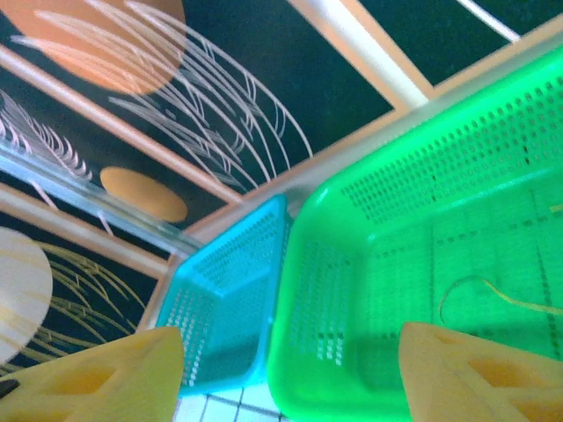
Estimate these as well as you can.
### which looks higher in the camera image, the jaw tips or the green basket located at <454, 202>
the green basket located at <454, 202>

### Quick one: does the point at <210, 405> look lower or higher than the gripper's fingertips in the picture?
lower

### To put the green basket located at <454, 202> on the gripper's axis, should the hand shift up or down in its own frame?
down

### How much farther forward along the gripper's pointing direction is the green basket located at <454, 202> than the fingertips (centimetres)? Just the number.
27.3

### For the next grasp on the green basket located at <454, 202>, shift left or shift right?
right

